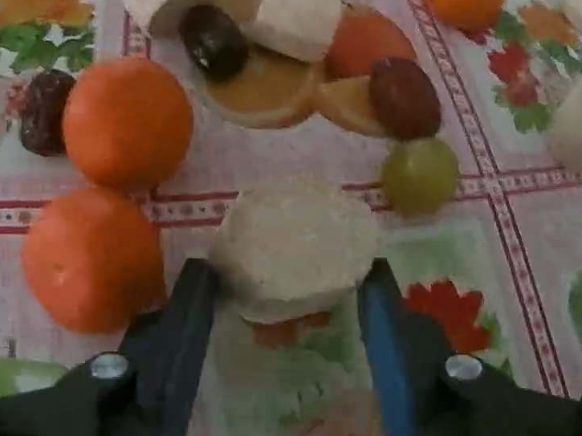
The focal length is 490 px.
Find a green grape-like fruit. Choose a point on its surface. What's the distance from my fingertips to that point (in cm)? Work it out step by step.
Where the fingertips would meet: pixel (283, 273), depth ≈ 13.1 cm
Green grape-like fruit: pixel (420, 175), depth ≈ 14.0 cm
Ahead = object depth - fingertip depth = 14.0 - 13.1 = 0.9 cm
Right of the fingertips ≈ 4.0 cm
Down from the fingertips ≈ -2.6 cm
Straight-line distance = √(ahead² + right² + down²) = √(0.9² + 4.0² + (-2.6)²) = 4.9 cm
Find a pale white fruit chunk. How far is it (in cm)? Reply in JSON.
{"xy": [295, 251], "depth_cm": 11.0}
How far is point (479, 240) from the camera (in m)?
0.154
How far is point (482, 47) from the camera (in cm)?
20.7
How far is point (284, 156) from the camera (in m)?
0.154
